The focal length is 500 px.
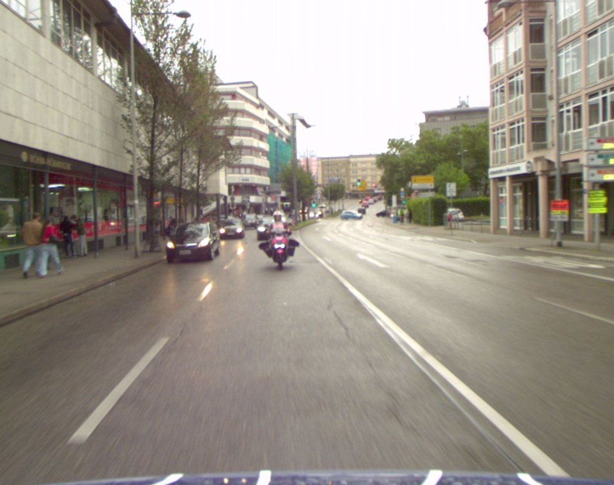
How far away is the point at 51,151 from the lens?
14873mm

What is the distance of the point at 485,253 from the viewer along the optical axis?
2215 cm

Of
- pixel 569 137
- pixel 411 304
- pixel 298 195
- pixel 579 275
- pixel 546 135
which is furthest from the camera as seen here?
pixel 298 195

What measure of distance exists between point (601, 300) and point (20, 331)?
1066 centimetres

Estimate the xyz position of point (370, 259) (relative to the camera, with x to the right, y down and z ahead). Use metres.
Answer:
(2.22, 0.63, 19.09)

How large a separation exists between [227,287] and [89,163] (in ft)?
31.7

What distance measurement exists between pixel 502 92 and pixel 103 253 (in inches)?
1009

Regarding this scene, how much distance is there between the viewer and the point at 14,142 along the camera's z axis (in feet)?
41.5

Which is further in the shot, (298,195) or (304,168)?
(304,168)

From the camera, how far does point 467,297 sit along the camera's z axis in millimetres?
10637

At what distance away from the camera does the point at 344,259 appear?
19.6 meters

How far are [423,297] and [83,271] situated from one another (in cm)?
1073

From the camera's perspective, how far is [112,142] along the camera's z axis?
68.3 ft

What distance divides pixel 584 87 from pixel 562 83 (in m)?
1.81

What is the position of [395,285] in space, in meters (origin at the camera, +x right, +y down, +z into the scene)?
(1.98, 0.99, 12.14)

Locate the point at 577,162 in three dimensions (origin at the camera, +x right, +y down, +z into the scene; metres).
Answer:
(12.56, -3.83, 24.82)

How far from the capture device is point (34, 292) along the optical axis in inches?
441

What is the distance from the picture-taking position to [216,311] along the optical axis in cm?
888

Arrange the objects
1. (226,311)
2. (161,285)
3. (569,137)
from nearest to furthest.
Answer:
(226,311)
(161,285)
(569,137)

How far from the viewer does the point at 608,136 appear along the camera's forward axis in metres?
22.5

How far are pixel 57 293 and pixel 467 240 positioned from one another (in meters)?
25.0

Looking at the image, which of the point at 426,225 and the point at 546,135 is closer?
the point at 546,135

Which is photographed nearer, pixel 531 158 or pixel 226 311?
pixel 226 311
